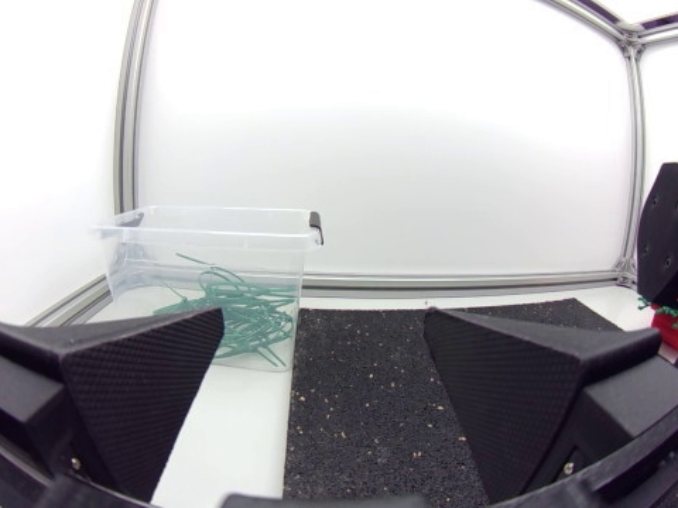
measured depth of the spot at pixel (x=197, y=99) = 519 mm.
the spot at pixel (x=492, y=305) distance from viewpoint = 600 mm.
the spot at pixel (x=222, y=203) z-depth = 584 mm.
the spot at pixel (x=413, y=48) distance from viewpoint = 527 mm.
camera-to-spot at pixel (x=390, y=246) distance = 640 mm.
